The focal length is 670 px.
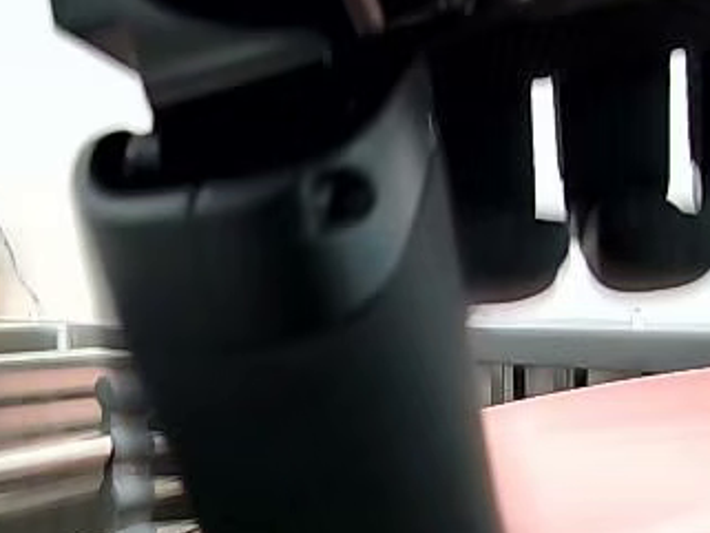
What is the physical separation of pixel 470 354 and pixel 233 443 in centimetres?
1.9

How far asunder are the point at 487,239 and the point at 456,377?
0.121 ft

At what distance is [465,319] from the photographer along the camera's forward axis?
0.174 feet

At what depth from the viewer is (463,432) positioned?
2.05 inches

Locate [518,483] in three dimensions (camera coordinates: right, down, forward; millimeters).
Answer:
(42, 56, 172)

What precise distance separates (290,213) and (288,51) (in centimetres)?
1.1

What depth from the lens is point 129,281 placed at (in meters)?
0.043

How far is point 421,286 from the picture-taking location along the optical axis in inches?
1.87

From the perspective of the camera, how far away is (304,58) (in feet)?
0.157

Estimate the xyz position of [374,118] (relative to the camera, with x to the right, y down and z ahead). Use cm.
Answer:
(0.1, -1.0, 4.7)

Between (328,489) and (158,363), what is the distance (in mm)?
16

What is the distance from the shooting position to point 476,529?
5.5 centimetres

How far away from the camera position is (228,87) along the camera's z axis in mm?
47

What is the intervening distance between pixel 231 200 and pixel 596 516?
12.3 cm

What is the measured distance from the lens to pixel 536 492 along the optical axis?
16.4 centimetres

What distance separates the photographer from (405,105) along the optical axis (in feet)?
0.157

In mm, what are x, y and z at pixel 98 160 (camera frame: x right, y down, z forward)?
(-19, -8, 48)
